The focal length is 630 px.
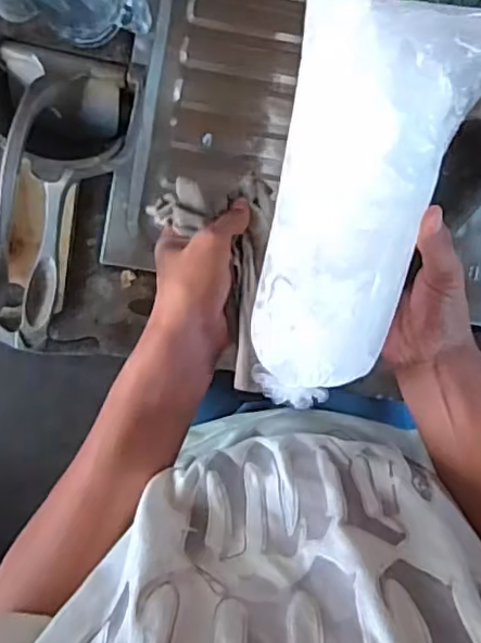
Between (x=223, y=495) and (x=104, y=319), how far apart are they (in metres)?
0.235

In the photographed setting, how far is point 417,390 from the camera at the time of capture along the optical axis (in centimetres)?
45.4

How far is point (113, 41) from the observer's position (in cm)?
55.7

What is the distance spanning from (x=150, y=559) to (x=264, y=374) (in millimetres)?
143

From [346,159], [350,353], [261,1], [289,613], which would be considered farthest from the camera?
[261,1]

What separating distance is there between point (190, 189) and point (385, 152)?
0.177 meters

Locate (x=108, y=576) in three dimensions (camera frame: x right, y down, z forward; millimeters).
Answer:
(-79, 151, 383)

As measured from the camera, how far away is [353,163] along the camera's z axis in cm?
35.1

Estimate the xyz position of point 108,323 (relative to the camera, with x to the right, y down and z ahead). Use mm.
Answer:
(-121, 1, 581)

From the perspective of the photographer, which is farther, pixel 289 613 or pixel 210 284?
pixel 210 284

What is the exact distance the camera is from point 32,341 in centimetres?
52.9

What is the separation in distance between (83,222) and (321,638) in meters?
0.407

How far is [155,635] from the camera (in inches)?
11.34

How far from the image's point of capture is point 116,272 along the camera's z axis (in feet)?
1.893

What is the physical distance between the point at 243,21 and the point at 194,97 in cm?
8.1

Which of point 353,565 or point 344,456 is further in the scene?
point 344,456

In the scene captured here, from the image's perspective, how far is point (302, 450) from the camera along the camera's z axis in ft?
1.356

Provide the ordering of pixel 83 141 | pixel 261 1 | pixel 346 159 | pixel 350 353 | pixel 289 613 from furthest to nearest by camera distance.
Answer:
pixel 261 1, pixel 83 141, pixel 350 353, pixel 346 159, pixel 289 613

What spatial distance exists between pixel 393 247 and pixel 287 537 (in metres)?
0.179

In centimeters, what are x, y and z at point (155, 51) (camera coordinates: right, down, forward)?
(-7.5, -24.0, 55.5)

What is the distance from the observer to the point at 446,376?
43.9cm

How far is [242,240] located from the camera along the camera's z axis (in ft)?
1.491

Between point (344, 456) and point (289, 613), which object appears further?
point (344, 456)
